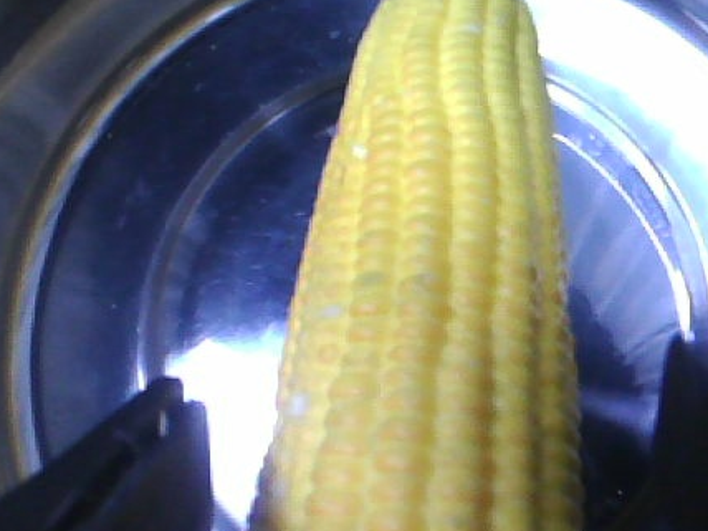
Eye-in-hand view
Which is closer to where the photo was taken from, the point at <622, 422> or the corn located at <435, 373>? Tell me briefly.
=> The corn located at <435, 373>, by the look of it.
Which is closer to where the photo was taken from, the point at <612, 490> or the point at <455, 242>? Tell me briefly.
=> The point at <455, 242>, by the look of it.
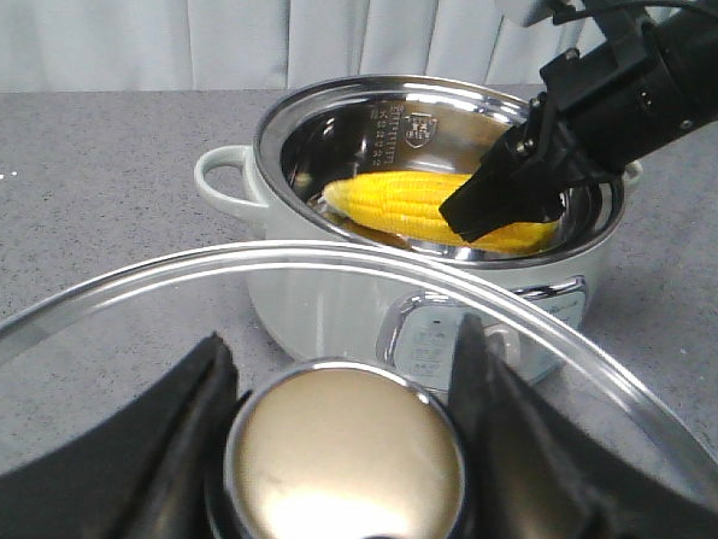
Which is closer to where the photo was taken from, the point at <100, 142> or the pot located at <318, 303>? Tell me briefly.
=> The pot located at <318, 303>, by the look of it.
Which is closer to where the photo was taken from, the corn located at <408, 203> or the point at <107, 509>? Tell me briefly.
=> The point at <107, 509>, by the look of it.
